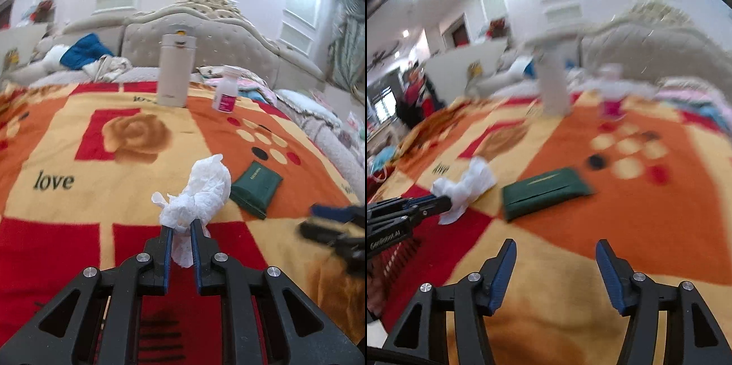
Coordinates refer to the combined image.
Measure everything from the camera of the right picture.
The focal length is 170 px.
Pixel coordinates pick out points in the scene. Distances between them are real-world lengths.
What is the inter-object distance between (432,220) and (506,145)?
0.171 metres

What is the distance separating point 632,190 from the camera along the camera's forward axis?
0.164 m

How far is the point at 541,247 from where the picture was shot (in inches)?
5.49

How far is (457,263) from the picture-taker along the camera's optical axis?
0.450ft

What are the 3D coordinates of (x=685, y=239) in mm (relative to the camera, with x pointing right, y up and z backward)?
(116, -46, -108)

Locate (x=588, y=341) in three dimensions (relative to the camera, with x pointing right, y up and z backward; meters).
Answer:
(0.025, -0.102, -0.075)

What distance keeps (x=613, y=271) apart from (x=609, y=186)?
0.111 meters

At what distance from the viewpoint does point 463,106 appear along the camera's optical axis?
63.1 centimetres

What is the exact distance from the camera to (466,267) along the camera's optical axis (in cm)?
13.2

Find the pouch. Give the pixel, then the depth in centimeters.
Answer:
(544, 188), 17.4 centimeters

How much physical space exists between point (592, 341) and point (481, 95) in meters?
1.841

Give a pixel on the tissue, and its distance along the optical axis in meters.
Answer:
(468, 183), 0.181 meters

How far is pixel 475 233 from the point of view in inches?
6.40

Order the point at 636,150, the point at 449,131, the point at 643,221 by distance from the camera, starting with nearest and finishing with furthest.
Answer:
1. the point at 643,221
2. the point at 636,150
3. the point at 449,131

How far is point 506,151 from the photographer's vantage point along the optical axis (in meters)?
0.275

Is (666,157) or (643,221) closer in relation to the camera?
(643,221)

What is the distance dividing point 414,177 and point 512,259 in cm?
35.2

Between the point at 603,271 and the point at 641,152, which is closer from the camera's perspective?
the point at 603,271

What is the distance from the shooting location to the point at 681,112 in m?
0.309
